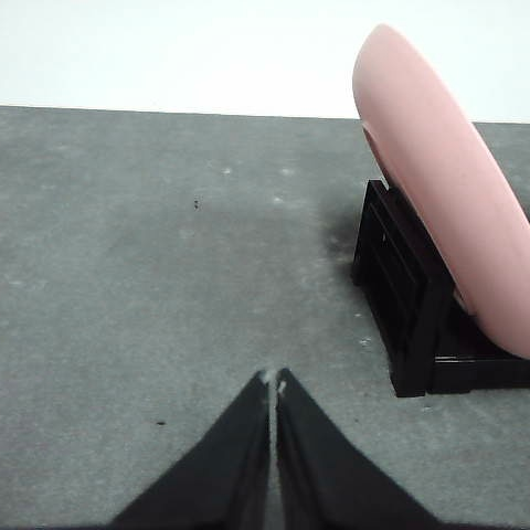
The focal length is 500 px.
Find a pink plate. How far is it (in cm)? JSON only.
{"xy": [433, 154], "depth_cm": 20.3}
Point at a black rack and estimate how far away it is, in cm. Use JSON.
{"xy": [440, 353], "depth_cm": 27.0}
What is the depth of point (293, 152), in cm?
58.5
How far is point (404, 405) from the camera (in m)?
0.271
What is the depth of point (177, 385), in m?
0.274
